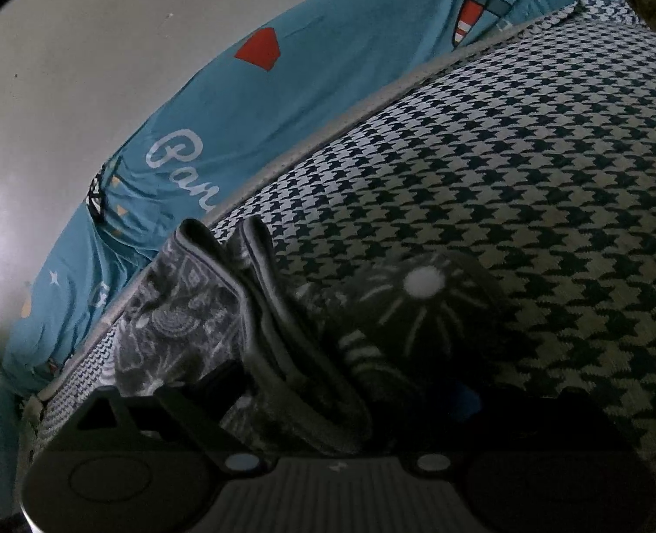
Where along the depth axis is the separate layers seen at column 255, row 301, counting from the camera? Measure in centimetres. 14.8
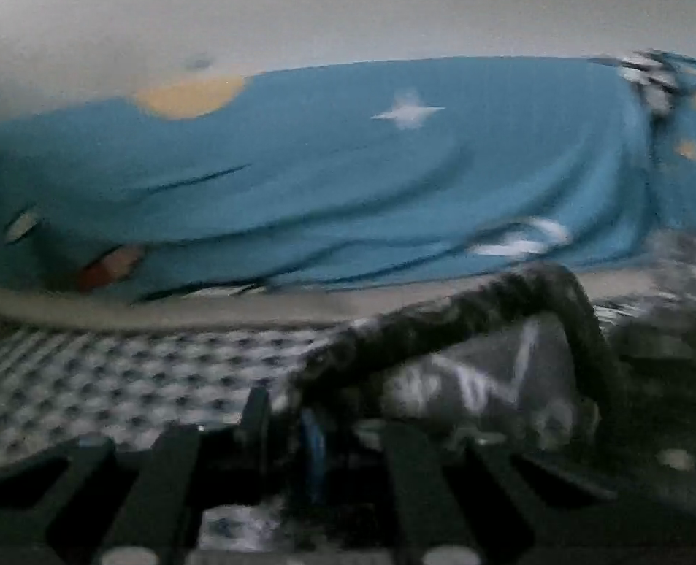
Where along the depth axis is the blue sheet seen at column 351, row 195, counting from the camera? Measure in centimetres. 40.1
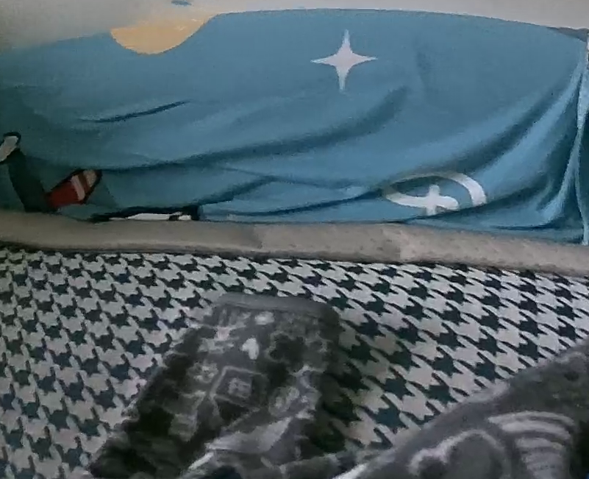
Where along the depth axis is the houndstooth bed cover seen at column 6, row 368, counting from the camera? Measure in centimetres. 33.7
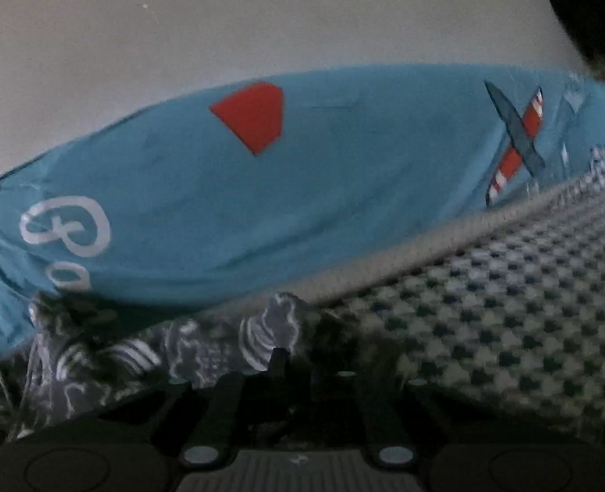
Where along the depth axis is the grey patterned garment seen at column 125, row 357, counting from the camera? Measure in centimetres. 18.0
